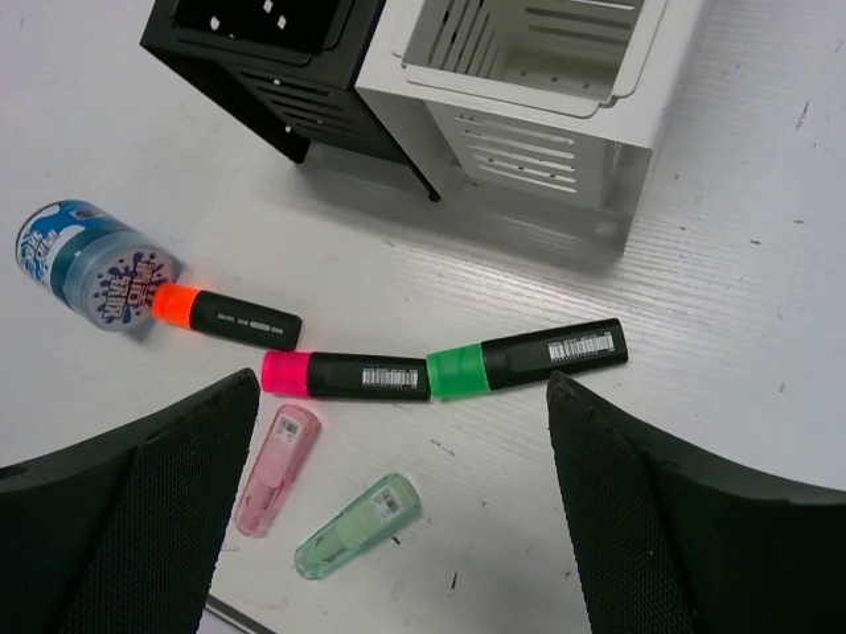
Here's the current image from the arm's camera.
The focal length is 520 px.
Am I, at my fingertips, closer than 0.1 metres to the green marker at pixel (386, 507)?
no
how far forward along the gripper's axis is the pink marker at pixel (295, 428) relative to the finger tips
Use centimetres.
6.5 centimetres
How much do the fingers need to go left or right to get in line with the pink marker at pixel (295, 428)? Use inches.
left 2.8 inches
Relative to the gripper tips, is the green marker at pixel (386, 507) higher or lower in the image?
lower
